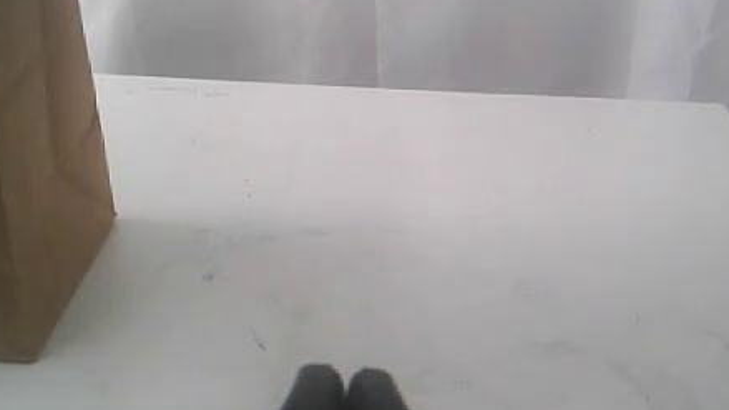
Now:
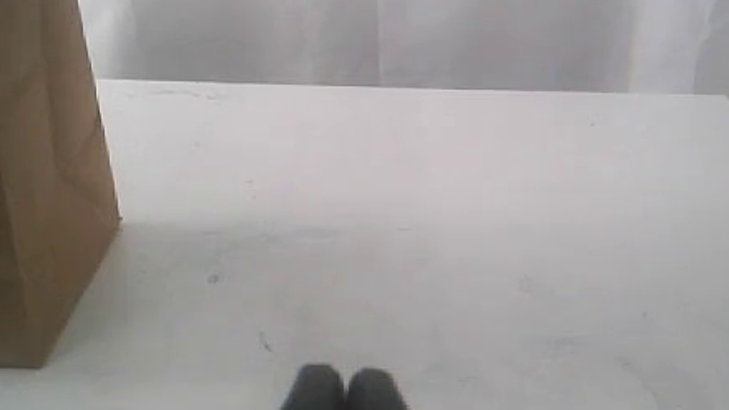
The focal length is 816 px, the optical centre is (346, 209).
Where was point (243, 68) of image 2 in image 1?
[241, 66]
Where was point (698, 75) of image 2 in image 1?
[694, 83]
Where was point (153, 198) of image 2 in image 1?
[149, 194]
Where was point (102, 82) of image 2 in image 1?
[100, 77]
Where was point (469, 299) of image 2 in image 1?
[463, 302]
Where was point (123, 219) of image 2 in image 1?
[118, 215]
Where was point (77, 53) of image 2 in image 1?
[75, 49]
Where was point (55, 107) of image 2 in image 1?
[53, 101]
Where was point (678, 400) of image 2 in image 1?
[669, 407]
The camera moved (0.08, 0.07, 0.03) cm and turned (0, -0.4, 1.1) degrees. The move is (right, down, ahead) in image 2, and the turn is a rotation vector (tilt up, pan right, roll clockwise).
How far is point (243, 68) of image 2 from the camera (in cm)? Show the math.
Match in image 1: (241, 66)
Lens distortion: small
Corrected for the turn = (241, 66) rotated by (0, 0.4, -1.1) degrees = (244, 68)
Disparity in x = 244 - 243 = 1 px, too small to triangulate
Estimated depth ≈ 79.8 cm
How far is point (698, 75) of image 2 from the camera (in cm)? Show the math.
Match in image 1: (694, 83)
Lens distortion: small
Corrected for the turn = (694, 83) rotated by (0, 0.4, -1.1) degrees = (698, 76)
Disparity in y = 76 - 75 = 1 px, too small to triangulate
Estimated depth ≈ 73.7 cm
